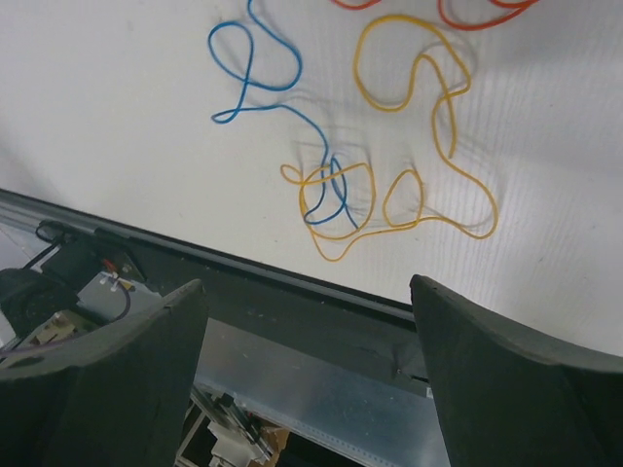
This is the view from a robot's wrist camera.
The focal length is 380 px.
Give the depth of the point at (586, 253) relative to the camera. In millimetres, please.

222 millimeters

Could you estimate how far the point at (508, 437) is from the camera in millimetres?

77 millimeters

need distance the point at (326, 93) to the point at (508, 437)
In millimetres, please.

197 millimeters

Under 270 millimeters from the camera, the point at (40, 287)?

no

How much more remote from the camera is the point at (326, 93) than the point at (426, 336) in millimetres?

95 millimeters

